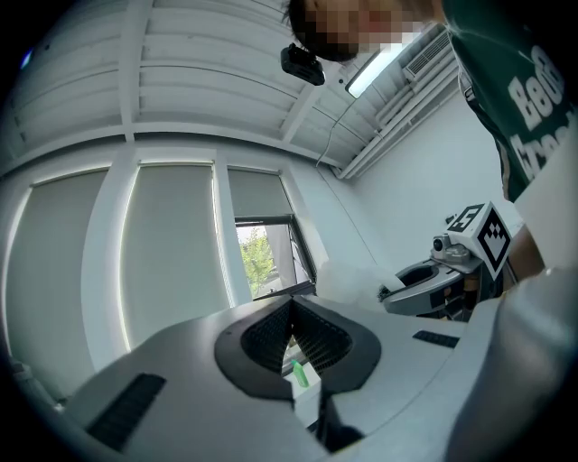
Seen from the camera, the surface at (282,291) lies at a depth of 115.3 cm.
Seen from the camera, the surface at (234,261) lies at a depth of 79.2 cm.
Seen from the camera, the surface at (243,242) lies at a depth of 122.9 cm.
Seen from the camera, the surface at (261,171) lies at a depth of 154.6 cm.
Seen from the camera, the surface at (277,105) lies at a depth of 112.3 cm.
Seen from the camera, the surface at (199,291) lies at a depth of 75.8 cm.
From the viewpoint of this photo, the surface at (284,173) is 162.3 cm away.
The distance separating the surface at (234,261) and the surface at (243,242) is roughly 45.4 cm.
